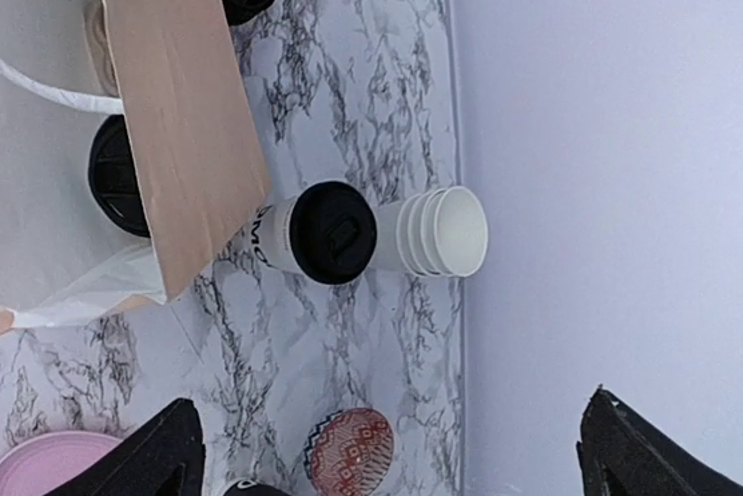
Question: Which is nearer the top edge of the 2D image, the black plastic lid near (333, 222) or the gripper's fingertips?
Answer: the black plastic lid near (333, 222)

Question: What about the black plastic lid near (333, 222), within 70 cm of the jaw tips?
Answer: yep

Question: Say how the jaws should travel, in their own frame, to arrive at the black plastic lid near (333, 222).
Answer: left: 4.5 cm / down: 9.8 cm / forward: 27.1 cm

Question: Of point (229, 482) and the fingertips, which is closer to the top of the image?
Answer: the fingertips

